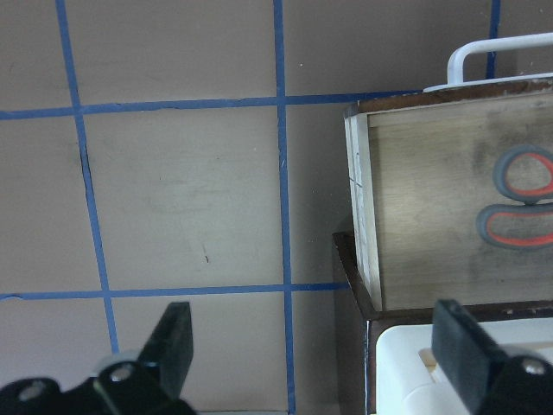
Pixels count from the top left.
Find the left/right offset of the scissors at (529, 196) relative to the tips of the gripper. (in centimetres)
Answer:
Around 20.8 cm to the right.
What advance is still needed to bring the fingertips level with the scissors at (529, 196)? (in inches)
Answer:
8.6 in along the approach axis.
